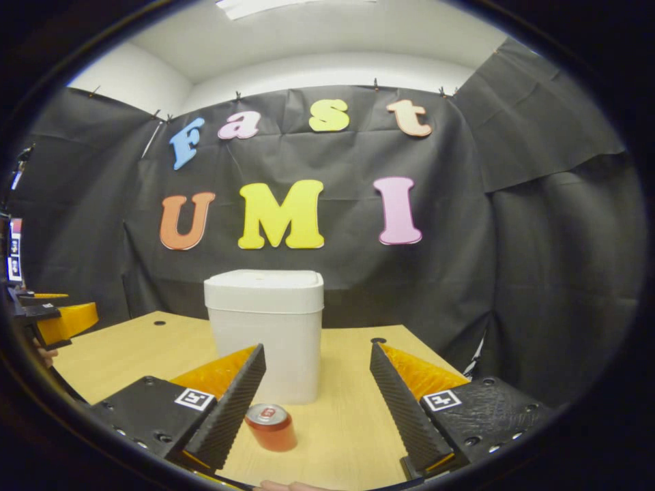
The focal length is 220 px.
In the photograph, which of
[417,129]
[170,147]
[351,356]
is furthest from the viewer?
[170,147]

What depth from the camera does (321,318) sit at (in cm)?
33.7

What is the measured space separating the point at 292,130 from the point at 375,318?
1.03 meters

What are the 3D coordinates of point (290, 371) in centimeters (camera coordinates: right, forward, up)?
(-6.2, 31.5, -24.7)

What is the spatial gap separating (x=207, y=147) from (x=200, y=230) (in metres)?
0.51

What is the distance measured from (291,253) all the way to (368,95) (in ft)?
3.37

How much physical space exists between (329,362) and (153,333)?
639mm

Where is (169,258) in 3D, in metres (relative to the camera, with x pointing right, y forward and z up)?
(-0.729, 0.811, -0.059)

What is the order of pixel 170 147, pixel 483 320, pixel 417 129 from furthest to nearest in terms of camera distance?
1. pixel 170 147
2. pixel 417 129
3. pixel 483 320

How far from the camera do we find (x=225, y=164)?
88.1 cm

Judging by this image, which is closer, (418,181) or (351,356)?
(351,356)

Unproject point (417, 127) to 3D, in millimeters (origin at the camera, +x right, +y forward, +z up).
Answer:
(423, 816, 634)

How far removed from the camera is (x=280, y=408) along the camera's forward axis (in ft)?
0.71

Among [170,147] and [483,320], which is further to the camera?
[170,147]

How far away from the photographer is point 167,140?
905 millimetres

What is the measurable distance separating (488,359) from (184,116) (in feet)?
7.47

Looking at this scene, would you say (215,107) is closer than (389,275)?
No

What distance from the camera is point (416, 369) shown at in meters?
0.10

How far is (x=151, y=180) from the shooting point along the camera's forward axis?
0.85 m

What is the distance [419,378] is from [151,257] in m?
1.16

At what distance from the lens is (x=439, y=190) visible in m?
0.79

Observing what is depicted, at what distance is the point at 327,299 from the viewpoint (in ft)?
2.62

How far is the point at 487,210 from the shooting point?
0.72 meters
